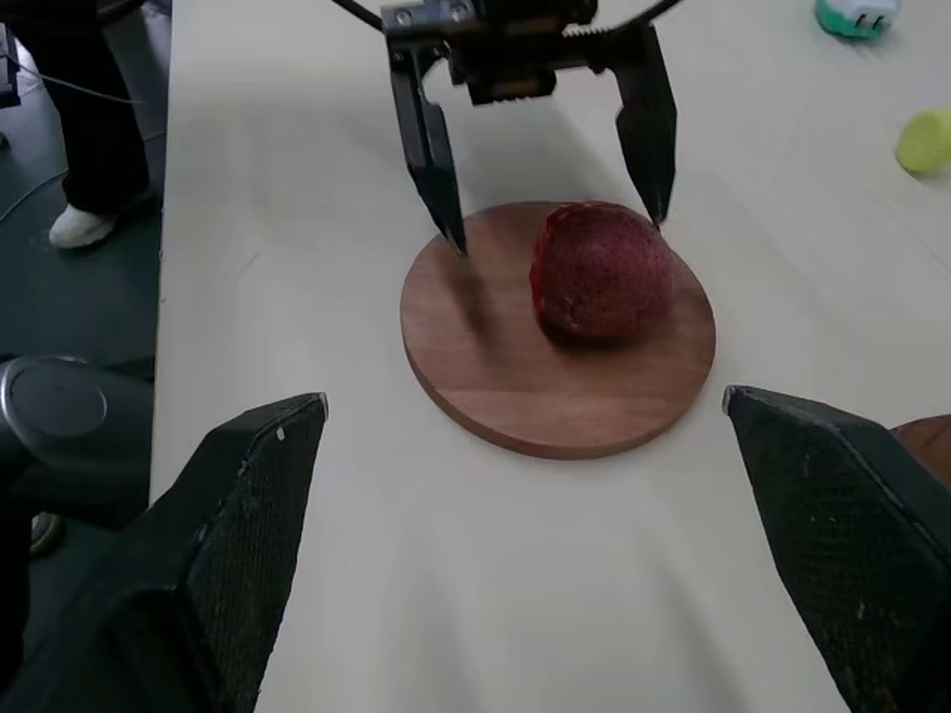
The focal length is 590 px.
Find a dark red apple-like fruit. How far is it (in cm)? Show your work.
Location: (602, 266)
Edge pixels: (533, 266), (672, 274)
Span in pixels = sqrt((672 - 533)**2 + (274 - 266)**2) = 139 px
True span ~ 5.4 cm
Distance = focal length * true span / span in pixels = 590 * 5.4 / 139 = 22.9 cm
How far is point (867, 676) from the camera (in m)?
0.066
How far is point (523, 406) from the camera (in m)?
0.234
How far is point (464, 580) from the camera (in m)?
0.205
